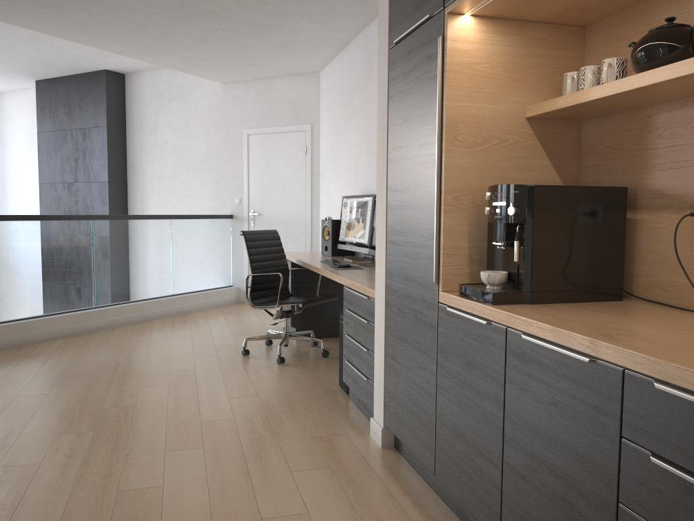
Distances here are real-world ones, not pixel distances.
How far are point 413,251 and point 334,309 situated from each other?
3.00 metres

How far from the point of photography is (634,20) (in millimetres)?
2102

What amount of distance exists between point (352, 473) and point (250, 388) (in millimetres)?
1424

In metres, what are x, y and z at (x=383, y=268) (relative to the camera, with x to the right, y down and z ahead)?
(0.18, 0.04, 2.91)

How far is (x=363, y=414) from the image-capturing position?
3420 mm

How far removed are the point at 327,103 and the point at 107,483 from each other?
15.6ft

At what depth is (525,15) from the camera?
222 centimetres

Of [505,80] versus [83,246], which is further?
[83,246]

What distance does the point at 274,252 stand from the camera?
16.3 feet

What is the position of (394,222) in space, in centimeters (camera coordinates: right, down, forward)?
(22, -18, 276)

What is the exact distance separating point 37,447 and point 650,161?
2.95m

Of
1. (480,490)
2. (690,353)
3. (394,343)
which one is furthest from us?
(394,343)

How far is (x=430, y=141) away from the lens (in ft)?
7.72

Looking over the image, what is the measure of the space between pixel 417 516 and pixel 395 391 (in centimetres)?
62

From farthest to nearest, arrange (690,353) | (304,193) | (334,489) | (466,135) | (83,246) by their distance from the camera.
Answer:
(304,193)
(83,246)
(334,489)
(466,135)
(690,353)

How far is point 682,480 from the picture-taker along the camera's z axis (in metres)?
1.19

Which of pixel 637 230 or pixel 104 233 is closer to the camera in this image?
pixel 637 230

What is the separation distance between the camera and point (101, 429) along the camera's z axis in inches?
124

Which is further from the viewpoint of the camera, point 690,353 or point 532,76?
point 532,76

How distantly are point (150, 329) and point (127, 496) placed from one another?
3557 mm

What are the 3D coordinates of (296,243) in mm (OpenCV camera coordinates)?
(-591, -194, 7032)

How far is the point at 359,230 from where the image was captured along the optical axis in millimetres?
4841

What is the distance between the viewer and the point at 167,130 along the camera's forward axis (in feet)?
26.0
